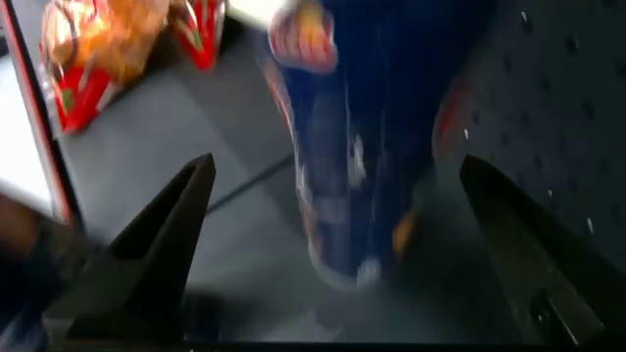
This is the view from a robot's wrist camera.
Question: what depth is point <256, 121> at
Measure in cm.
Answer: Approximately 30.2cm.

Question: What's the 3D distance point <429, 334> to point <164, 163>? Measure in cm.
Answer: Approximately 24.4cm.

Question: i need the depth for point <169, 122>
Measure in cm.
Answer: Approximately 31.1cm.

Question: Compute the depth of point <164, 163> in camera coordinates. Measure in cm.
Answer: Approximately 28.4cm.

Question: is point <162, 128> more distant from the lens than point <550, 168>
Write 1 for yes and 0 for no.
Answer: 1

